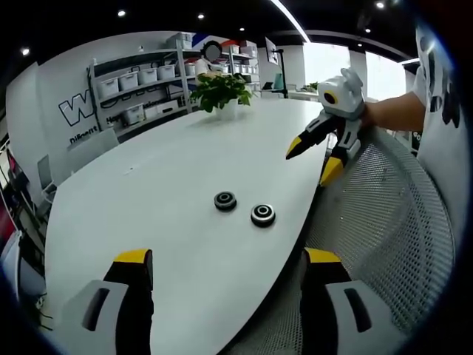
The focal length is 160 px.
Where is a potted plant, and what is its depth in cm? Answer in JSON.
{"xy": [219, 92], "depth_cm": 78.8}
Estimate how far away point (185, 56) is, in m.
2.236
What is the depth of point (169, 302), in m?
0.160
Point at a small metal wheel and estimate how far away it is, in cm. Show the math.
Pixel: (263, 216)
Opposite edges: (250, 215), (275, 215)
Apparent span = 275 - 250 = 25 px
True span ≈ 4.3 cm
Depth = focal length · true span / apparent span = 160 · 4.3 / 25 = 27.5 cm
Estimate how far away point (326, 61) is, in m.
3.168
